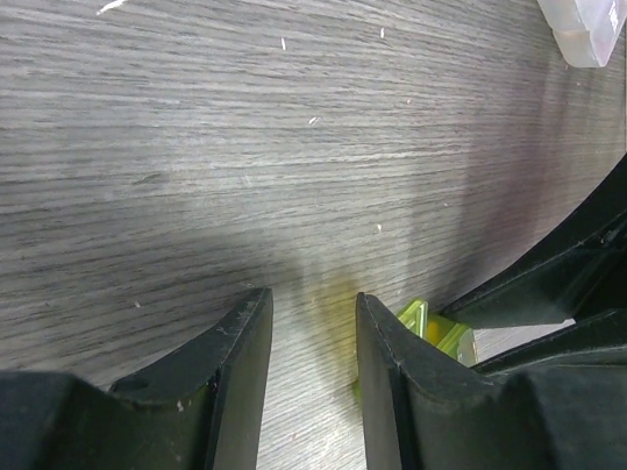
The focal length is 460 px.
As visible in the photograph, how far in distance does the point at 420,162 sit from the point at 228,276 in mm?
95

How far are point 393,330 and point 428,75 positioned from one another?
0.117 metres

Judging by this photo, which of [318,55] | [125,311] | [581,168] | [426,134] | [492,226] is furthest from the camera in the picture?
[581,168]

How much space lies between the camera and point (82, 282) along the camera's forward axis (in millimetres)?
114

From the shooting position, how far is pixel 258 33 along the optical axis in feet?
0.426

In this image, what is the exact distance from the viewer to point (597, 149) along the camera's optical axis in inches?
12.11

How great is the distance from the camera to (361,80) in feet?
0.520

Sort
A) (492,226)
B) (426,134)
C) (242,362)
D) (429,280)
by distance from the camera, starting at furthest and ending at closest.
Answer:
(492,226)
(429,280)
(426,134)
(242,362)

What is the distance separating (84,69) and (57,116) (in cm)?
1.2

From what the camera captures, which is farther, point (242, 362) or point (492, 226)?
point (492, 226)

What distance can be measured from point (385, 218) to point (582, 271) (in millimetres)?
100

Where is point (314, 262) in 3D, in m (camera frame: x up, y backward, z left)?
(-0.010, -0.163, 0.000)

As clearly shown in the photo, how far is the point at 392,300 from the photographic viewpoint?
19.8cm

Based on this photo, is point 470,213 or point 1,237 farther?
point 470,213

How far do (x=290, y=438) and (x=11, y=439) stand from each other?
0.520 ft

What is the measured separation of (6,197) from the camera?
0.100 metres

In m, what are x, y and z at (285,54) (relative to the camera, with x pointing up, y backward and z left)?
(0.054, -0.137, 0.008)

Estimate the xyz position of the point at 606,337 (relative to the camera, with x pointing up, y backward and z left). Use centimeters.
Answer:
(-3.9, -17.0, -11.2)

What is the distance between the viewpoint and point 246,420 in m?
0.099

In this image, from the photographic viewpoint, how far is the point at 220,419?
7.2 centimetres

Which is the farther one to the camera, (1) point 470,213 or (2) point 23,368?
(1) point 470,213

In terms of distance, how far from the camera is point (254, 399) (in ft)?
0.365

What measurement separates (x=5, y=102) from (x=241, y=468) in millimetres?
91
